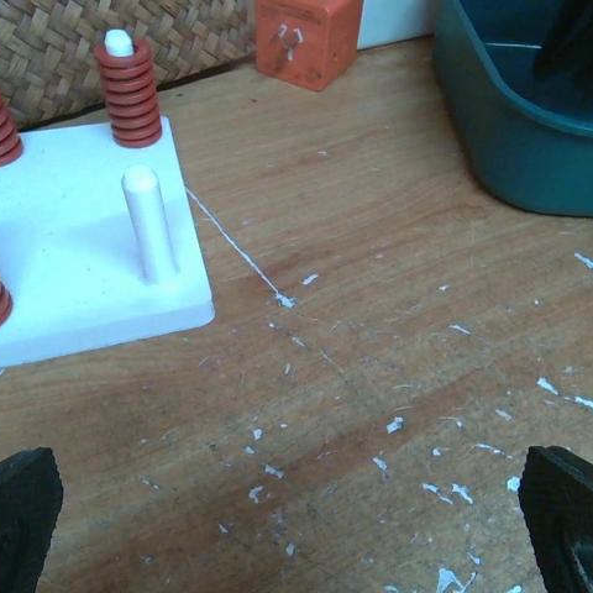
Q1. sideways + vertical offset from gripper axis to the teal bin at 551,148
Answer in centimeters. No need to be exact. Reply in plain English.
A1. Adjust 13 cm right and 4 cm up.

